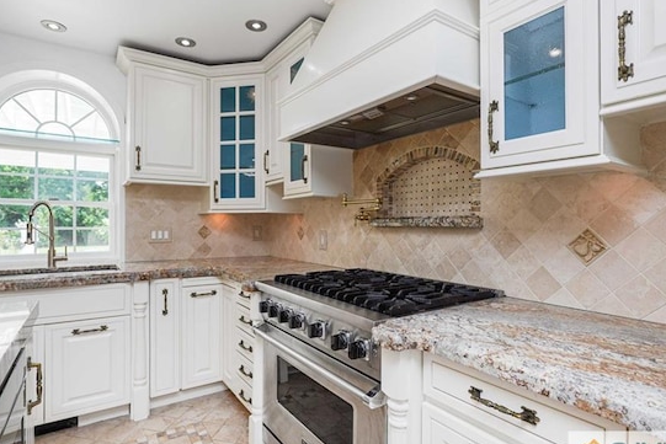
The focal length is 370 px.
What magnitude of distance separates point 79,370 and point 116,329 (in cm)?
29

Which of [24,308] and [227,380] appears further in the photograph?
[227,380]

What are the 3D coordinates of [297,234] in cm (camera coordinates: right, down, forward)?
(-30, 10, 312)

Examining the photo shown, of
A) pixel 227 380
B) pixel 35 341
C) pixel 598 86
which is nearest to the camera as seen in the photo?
pixel 598 86

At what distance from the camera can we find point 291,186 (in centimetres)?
251

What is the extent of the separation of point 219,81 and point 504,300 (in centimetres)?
259

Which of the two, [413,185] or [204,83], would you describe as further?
[204,83]

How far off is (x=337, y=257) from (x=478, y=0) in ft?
5.60

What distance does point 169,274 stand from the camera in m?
2.44

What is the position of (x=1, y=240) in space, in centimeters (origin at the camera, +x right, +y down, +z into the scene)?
(-236, 13, 265)

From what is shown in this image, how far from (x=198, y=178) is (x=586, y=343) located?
8.83 feet

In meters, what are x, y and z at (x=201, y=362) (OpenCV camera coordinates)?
(-0.90, 0.95, 2.56)

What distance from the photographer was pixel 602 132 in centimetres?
107

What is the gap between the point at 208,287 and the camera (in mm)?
2572

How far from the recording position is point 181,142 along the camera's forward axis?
9.42ft

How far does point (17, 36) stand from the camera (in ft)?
8.47

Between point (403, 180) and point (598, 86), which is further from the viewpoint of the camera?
point (403, 180)

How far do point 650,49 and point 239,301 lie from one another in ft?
6.99

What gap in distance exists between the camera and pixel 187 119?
2.89 meters

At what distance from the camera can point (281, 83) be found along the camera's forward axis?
2.67m

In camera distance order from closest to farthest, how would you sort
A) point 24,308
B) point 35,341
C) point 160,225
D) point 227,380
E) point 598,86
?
point 598,86, point 24,308, point 35,341, point 227,380, point 160,225

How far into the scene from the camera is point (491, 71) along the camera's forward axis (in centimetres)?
132

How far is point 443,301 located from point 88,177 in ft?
9.53
